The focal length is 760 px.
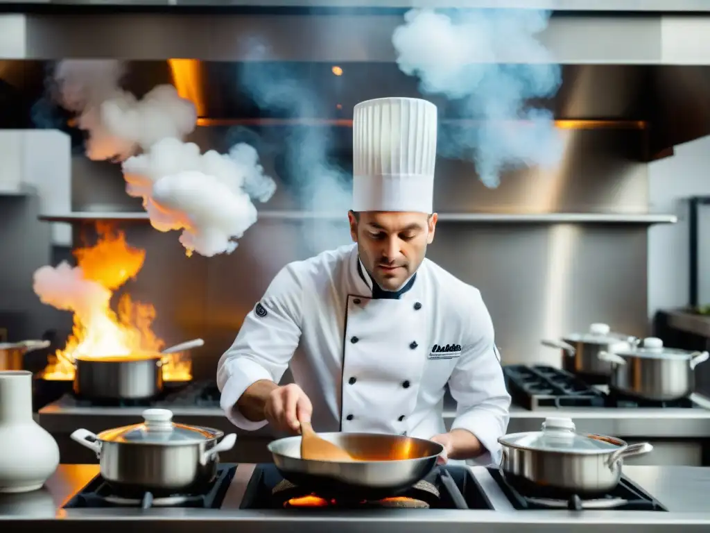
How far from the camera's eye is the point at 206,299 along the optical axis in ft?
11.1

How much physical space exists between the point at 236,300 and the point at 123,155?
0.80 meters

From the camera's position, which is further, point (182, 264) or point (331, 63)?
point (182, 264)

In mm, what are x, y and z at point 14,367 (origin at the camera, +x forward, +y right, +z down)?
(2980, -1341, 397)

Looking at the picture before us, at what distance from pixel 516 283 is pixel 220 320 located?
1.35 meters

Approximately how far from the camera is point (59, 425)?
2.71 meters

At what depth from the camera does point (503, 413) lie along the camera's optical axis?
2006mm

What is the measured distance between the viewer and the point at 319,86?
2918mm

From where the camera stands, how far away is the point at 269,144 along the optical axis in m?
3.35

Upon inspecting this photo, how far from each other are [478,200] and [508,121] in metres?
0.37

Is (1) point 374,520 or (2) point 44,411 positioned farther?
(2) point 44,411

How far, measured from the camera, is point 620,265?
3.46 m

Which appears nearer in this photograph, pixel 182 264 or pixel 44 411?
pixel 44 411

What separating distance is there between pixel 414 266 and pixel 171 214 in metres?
1.44

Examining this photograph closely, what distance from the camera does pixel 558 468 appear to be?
1357 millimetres

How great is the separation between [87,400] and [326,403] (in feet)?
3.65

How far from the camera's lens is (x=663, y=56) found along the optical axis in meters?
2.52

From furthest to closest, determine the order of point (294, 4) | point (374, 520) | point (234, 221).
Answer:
point (234, 221) > point (294, 4) > point (374, 520)

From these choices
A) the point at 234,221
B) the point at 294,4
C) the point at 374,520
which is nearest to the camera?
the point at 374,520

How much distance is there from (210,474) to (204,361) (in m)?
2.00

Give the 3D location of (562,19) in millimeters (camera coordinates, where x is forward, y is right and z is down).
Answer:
(2518, 690, -819)

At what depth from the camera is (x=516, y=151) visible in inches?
135

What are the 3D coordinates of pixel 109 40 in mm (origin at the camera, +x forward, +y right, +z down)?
(2512, -813, -749)
